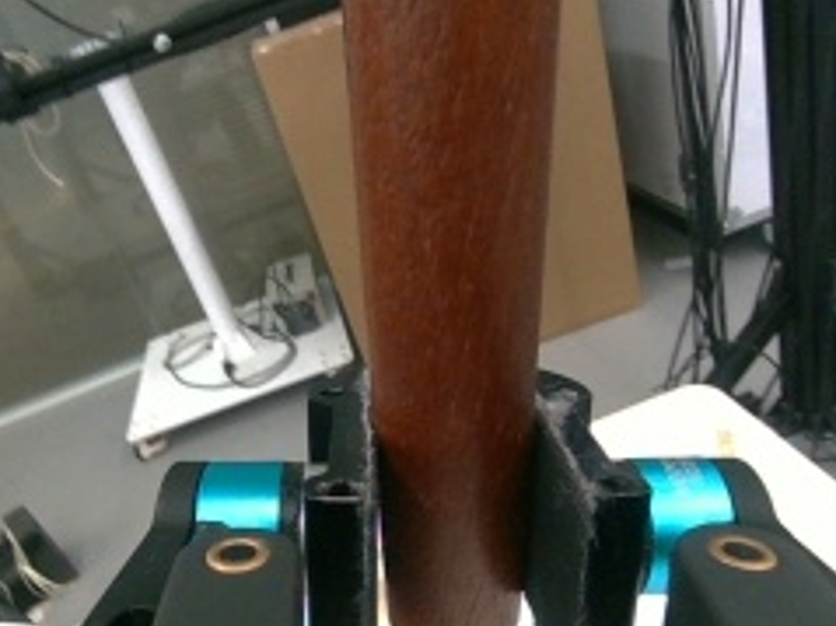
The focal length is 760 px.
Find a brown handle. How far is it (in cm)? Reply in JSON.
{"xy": [449, 43], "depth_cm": 6.6}
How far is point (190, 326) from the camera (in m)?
2.60
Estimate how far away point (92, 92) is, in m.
2.26
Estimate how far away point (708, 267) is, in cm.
120.6
